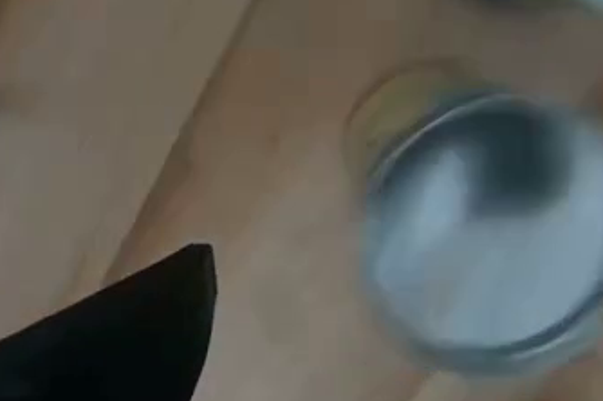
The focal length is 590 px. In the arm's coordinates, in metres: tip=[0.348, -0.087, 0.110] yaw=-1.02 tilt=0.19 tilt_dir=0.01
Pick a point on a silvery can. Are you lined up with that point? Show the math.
Silvery can: at (491, 237)
Where the gripper would land: (402, 236)
Offset right in the image ≈ 0.022 m
Offset up in the image ≈ -0.001 m
Image right, in the arm's axes = (cos(yaw), sin(yaw)) = (cos(-1.02), sin(-1.02)) = (0.523, -0.852)
Image up, in the arm's axes = (-sin(yaw), cos(yaw)) = (0.852, 0.523)
Move = offset right × image right + offset up × image up = 0.022 × (0.523, -0.852) + (-0.001) × (0.852, 0.523) = (0.011, -0.019) m
Goal = tip + move = (0.348, -0.087) + (0.011, -0.019) = (0.359, -0.106) m
Length of the move = √(0.011² + (-0.019)²) = 0.022 m
Lined up (within 0.02 m)? 0.022 ≥ 0.02, so no
